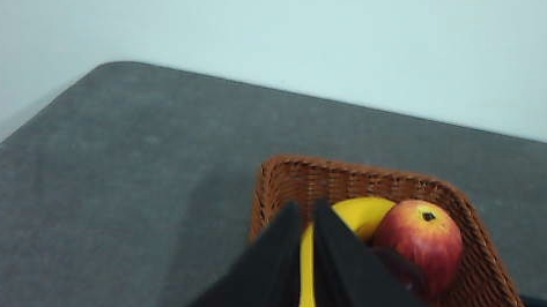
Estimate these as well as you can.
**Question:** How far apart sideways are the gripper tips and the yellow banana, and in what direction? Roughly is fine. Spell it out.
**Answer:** Right five centimetres.

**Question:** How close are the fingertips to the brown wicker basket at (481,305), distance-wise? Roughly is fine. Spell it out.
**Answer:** Thirty-two centimetres.

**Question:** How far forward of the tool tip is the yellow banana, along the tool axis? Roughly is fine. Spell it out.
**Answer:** Twenty-eight centimetres.

